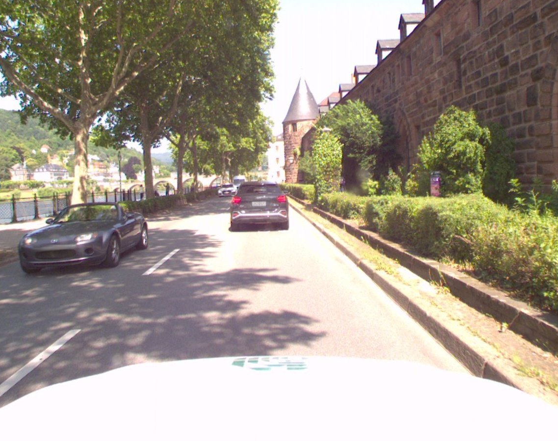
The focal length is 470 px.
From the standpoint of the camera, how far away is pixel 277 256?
9.48m

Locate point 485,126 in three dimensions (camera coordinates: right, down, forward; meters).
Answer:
(6.66, -3.02, 15.35)

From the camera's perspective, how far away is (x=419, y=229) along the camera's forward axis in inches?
288

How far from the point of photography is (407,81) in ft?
87.5

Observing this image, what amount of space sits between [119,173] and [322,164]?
1782cm

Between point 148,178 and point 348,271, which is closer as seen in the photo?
point 348,271

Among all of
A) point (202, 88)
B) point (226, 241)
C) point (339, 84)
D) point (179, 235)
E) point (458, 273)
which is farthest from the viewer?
point (339, 84)

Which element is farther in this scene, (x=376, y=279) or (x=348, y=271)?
(x=348, y=271)

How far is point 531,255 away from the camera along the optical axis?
174 inches

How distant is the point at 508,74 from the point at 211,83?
25747 mm

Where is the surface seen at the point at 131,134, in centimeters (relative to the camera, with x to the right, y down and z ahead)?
(-1523, -875, 4772)

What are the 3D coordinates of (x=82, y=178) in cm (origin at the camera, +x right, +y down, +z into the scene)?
(-896, -189, 2123)

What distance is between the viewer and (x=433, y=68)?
22.7 meters

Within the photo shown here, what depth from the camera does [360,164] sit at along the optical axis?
1162 inches

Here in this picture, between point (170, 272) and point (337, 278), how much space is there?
274 cm

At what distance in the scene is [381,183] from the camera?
28228 millimetres

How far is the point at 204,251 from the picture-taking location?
33.8 ft

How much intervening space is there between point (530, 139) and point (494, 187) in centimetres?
189

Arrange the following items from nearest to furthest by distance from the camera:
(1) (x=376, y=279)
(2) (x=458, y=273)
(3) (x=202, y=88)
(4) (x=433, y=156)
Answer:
1. (2) (x=458, y=273)
2. (1) (x=376, y=279)
3. (4) (x=433, y=156)
4. (3) (x=202, y=88)

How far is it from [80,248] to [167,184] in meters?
44.2

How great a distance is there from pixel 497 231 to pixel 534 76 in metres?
11.9

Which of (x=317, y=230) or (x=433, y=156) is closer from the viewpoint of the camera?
(x=317, y=230)

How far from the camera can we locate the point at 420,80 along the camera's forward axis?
2460cm
